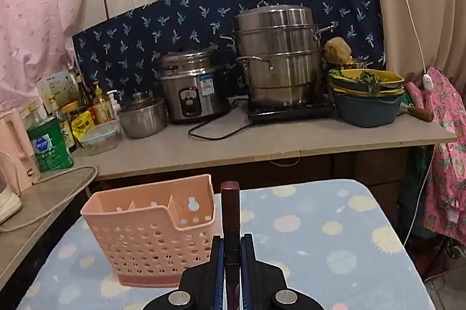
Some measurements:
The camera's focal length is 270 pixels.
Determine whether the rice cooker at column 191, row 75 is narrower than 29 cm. yes
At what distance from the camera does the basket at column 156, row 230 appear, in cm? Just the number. 34.1
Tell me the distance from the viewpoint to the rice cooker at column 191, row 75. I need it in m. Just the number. 0.893
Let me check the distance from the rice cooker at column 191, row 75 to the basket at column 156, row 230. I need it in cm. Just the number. 69.7
